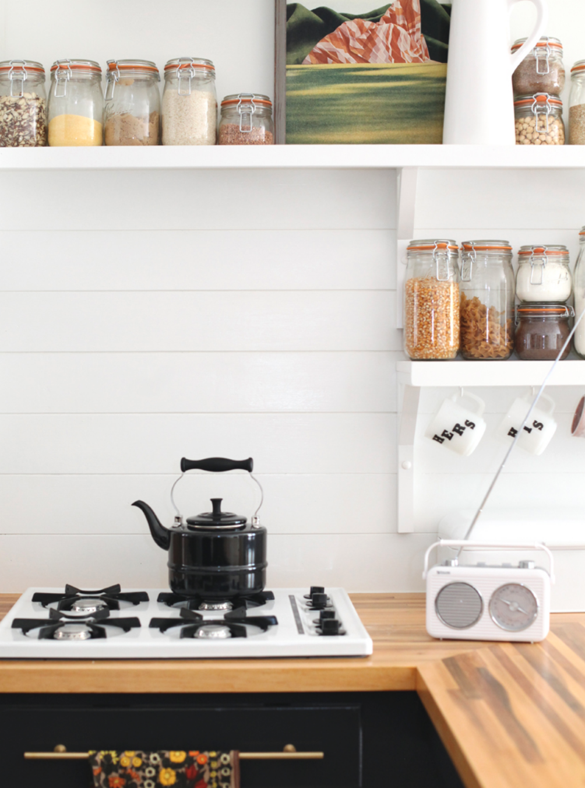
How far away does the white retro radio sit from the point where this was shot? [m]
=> The camera is 2.05 meters from the white retro radio.
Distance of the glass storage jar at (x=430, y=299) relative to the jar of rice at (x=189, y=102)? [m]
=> Just about 0.59 meters.
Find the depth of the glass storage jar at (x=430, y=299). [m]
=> Approximately 2.17 meters.
